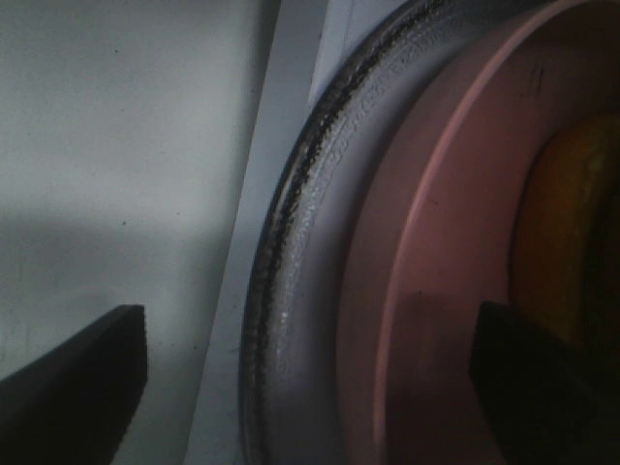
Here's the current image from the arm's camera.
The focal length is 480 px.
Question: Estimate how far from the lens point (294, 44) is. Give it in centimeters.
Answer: 14.0 centimeters

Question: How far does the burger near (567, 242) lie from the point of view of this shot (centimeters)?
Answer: 16.6 centimeters

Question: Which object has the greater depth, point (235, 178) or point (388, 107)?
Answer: point (235, 178)

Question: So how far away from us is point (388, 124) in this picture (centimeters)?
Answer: 13.8 centimeters

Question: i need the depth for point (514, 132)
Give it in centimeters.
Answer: 17.3 centimeters

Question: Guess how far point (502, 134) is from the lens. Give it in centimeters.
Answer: 17.1 centimeters

